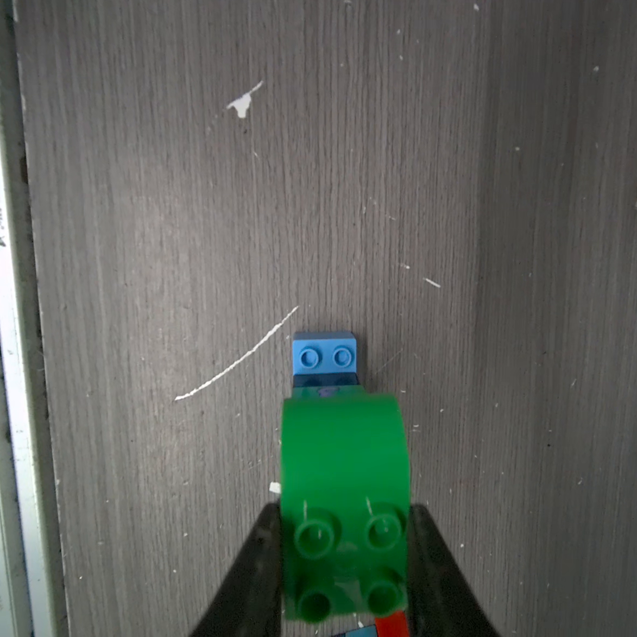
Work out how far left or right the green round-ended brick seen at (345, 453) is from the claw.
left 0.002 metres
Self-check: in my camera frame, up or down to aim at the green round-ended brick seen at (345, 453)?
up
